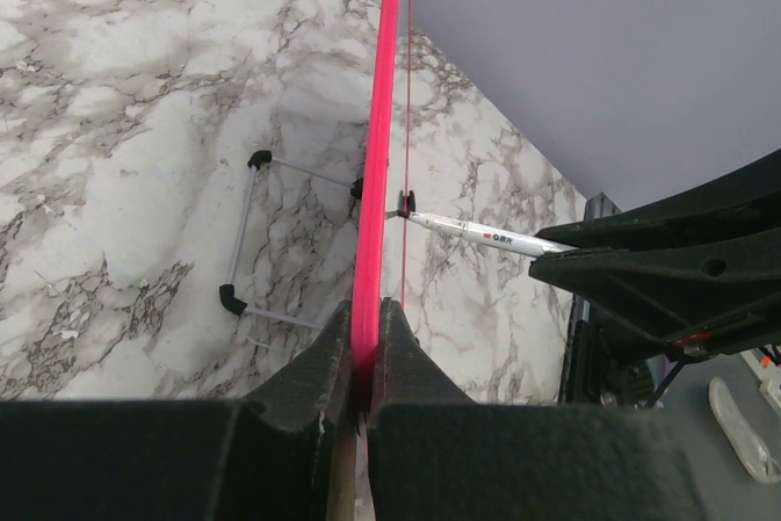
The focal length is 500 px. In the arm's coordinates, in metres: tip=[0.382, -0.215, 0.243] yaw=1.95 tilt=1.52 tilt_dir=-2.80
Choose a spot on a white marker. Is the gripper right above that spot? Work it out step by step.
White marker: pixel (477, 233)
Spot straight below the gripper: (174, 463)
Offset right in the picture ≈ 0.077 m
Offset up in the picture ≈ 0.079 m
Picture right, in the arm's axes = (cos(yaw), sin(yaw)) = (cos(1.95), sin(1.95)) = (-0.370, 0.929)
Picture up, in the arm's axes = (-sin(yaw), cos(yaw)) = (-0.929, -0.370)
Move = offset right × picture right + offset up × picture up = 0.077 × (-0.370, 0.929) + 0.079 × (-0.929, -0.370) = (-0.102, 0.042) m
Target = tip + move = (0.382, -0.215) + (-0.102, 0.042) = (0.280, -0.173) m
Length of the move = √((-0.102)² + 0.042²) = 0.110 m
Lined up (within 0.02 m)? 0.110 ≥ 0.02, so no
